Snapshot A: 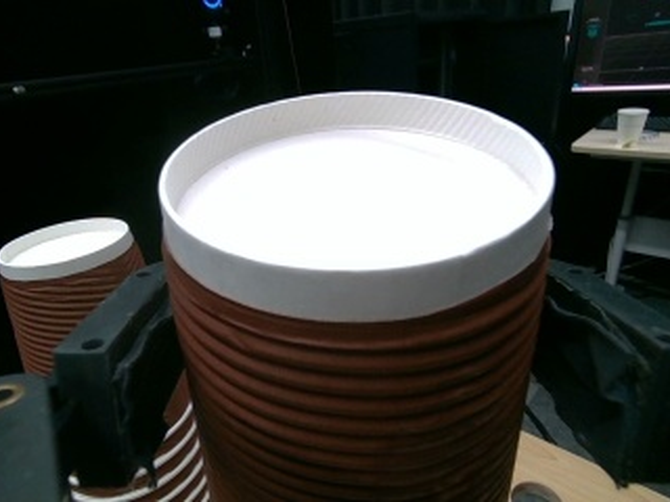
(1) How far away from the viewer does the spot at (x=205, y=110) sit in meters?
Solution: 1.49
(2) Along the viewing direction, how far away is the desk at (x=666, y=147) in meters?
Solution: 1.29
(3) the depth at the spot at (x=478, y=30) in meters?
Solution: 1.89
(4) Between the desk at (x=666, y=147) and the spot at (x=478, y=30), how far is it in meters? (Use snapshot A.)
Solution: 0.93
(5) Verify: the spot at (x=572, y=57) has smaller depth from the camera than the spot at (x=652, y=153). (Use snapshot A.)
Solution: No.
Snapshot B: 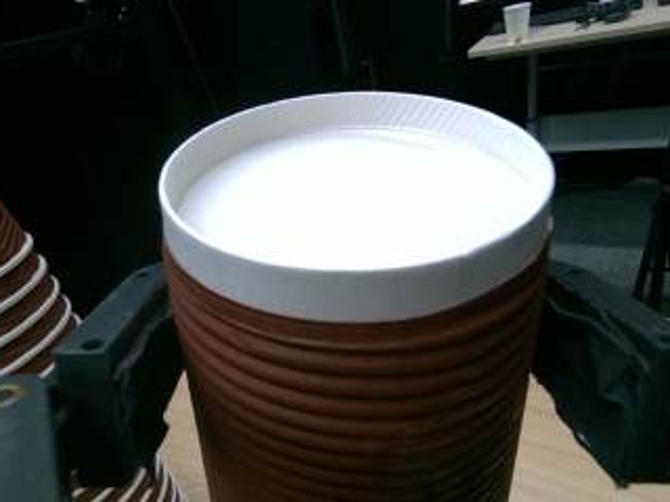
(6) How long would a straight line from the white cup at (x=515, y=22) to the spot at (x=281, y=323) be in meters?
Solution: 1.56
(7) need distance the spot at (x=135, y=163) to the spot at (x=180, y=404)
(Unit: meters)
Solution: 1.26
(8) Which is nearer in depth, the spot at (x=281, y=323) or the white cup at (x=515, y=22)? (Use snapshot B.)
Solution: spot at (x=281, y=323)
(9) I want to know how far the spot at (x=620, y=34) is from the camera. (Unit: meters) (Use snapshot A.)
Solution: 1.62
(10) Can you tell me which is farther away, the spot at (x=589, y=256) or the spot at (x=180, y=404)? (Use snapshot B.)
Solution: spot at (x=589, y=256)
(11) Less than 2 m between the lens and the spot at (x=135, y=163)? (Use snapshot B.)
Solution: Yes.
